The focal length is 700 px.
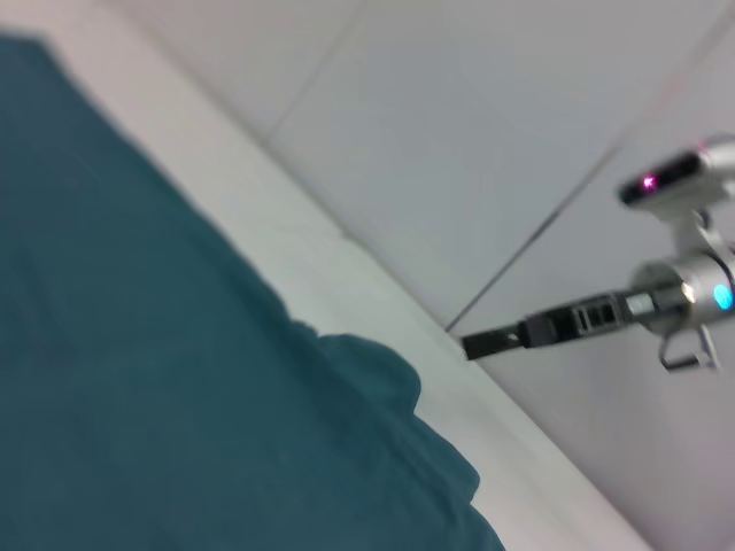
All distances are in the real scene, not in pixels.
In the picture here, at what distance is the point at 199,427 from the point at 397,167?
0.599m

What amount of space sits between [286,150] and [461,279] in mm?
314

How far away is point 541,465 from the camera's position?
28.59 inches

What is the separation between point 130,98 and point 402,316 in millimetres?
390

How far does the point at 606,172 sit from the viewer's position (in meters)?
0.801

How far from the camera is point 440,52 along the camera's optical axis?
880 millimetres

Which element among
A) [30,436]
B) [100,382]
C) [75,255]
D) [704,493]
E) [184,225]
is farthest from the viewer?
[704,493]

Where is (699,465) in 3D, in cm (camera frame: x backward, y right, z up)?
(-76.6, 36.9, -20.1)

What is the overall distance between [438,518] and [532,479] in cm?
23.0

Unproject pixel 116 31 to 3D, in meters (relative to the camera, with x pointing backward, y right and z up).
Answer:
(-0.979, -0.337, 0.345)

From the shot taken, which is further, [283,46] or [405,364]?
[283,46]

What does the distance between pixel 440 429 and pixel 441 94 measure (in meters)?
0.455

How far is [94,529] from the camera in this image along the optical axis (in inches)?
11.09

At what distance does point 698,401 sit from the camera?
30.08 inches

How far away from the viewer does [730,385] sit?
74.9 cm

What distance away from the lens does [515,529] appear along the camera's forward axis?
0.557 m

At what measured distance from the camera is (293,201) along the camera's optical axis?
2.934 feet

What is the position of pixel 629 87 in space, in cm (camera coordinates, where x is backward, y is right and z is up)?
(-78.4, 30.0, 21.4)

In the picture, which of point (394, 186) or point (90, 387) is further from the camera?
point (394, 186)

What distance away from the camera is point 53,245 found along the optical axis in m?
0.428

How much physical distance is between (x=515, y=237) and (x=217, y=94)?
0.493 meters

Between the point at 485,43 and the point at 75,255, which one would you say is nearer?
the point at 75,255

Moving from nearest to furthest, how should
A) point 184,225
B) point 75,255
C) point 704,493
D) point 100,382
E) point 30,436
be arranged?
point 30,436 < point 100,382 < point 75,255 < point 184,225 < point 704,493
